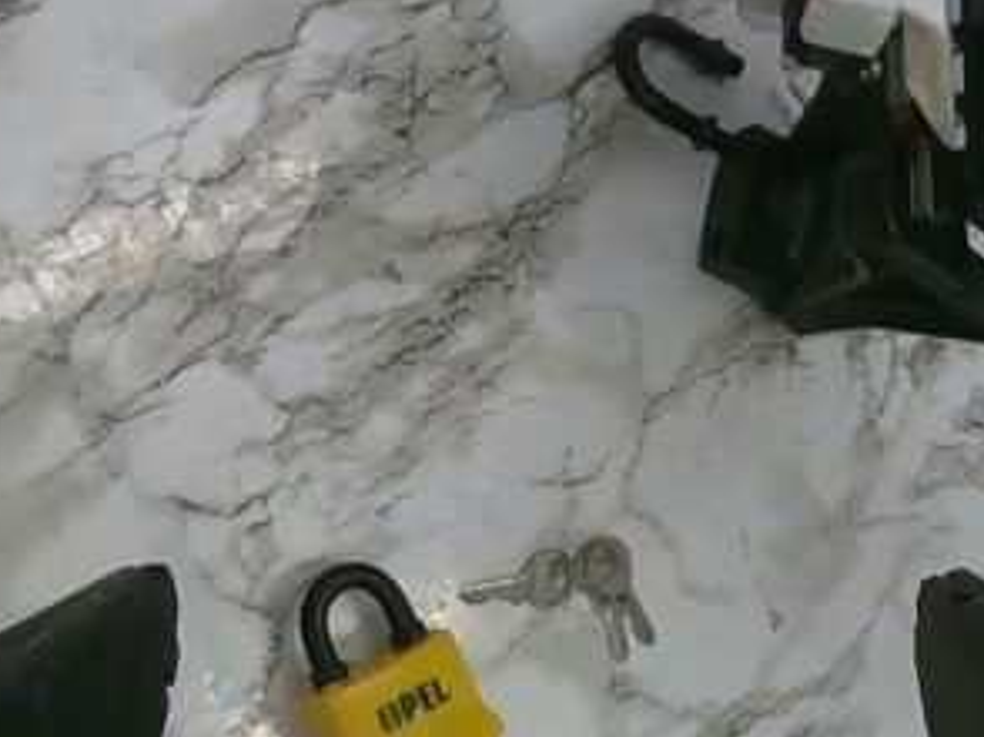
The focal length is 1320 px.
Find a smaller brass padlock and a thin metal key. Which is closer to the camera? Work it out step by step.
Smaller brass padlock: pixel (399, 721), depth: about 35.1 cm
Thin metal key: pixel (600, 561), depth: about 42.1 cm
Compare the depths: 35.1 < 42.1
Answer: smaller brass padlock
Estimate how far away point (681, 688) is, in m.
0.439
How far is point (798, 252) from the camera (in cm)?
43.0
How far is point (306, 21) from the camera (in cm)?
37.9
